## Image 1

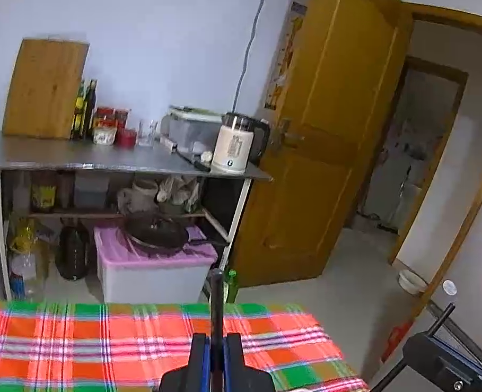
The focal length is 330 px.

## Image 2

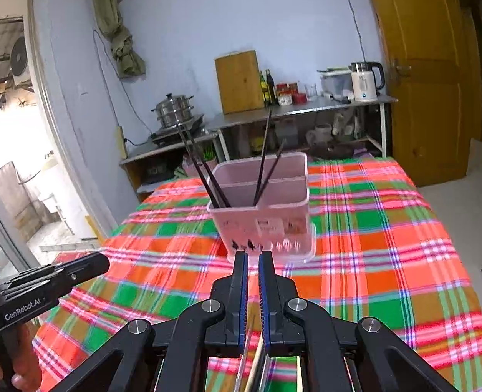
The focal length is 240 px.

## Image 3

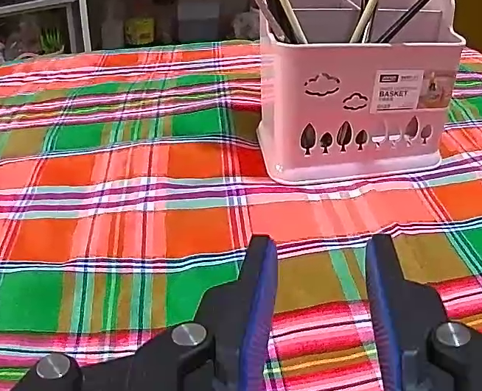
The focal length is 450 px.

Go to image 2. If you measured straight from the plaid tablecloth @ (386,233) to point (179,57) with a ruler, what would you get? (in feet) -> 6
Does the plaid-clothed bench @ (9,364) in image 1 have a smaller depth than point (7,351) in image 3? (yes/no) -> no
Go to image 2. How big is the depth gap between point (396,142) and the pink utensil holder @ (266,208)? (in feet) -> 3
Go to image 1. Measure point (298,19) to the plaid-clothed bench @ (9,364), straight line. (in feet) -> 6
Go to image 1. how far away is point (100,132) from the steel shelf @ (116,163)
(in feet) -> 1
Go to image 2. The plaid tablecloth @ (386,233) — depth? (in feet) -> 1
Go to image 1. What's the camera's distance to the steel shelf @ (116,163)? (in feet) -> 4
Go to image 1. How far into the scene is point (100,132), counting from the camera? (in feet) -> 4
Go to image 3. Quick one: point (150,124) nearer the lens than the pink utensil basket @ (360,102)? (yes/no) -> no
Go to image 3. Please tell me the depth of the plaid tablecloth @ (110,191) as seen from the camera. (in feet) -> 1
